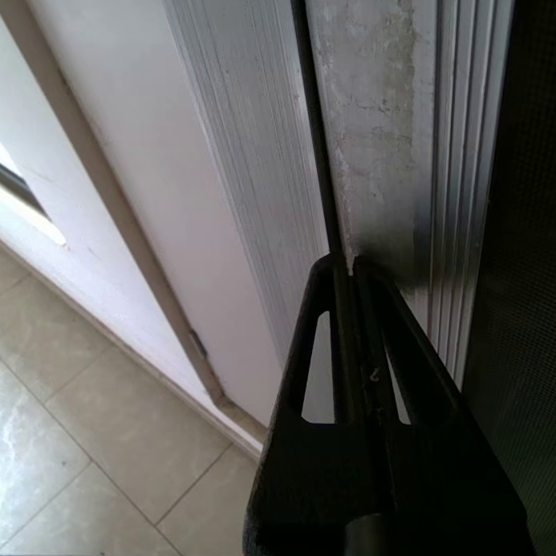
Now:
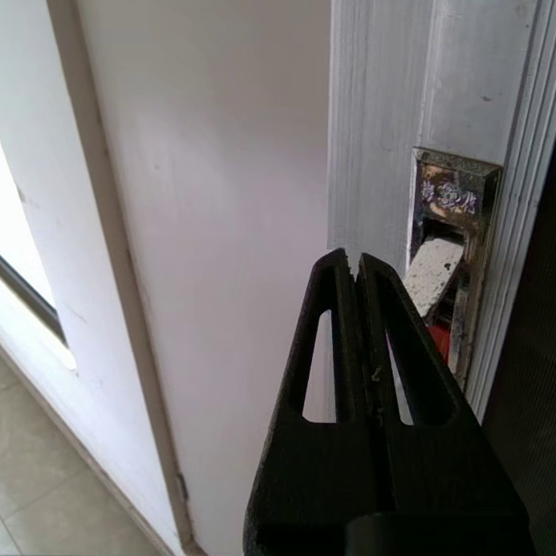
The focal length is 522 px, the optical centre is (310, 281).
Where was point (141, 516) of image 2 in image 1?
[172, 381]
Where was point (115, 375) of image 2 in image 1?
[98, 235]
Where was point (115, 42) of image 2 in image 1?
out of view
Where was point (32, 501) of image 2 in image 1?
[65, 382]
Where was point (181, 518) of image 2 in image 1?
[206, 375]
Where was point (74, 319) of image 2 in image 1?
[42, 184]
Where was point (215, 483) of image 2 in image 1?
[226, 333]
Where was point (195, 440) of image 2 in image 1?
[195, 291]
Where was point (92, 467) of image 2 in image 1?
[117, 344]
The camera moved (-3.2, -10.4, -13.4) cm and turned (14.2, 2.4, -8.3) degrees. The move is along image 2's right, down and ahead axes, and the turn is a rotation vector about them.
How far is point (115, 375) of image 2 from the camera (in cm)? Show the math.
Same point in image 1: (98, 235)
Lens distortion: small
Corrected for the turn = (98, 235) rotated by (-14.2, -2.4, 8.3) degrees = (71, 332)
Disparity in x = 71 - 115 = -44 px
Pixels from centre = 71 - 310 = -239 px
Depth = (focal length * move right - pixels from centre * move ahead) / disparity = (522 * (-3.2) - (-239) * (-13.4)) / (-44) = (-1670.4 - 3202.6) / (-44) = -4873 / (-44) = 110.8 cm
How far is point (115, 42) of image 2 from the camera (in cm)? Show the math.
Same point in image 1: out of view, so can't triangulate
Depth by eye: about 63.1 cm
